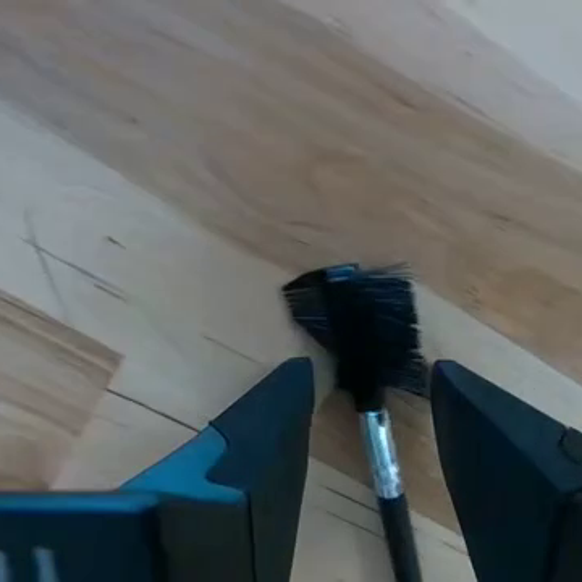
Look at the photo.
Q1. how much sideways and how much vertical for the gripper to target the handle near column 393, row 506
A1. right: 4 mm and down: 26 mm

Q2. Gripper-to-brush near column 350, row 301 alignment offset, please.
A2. left: 6 mm and up: 20 mm

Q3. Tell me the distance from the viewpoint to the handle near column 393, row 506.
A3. about 113 mm

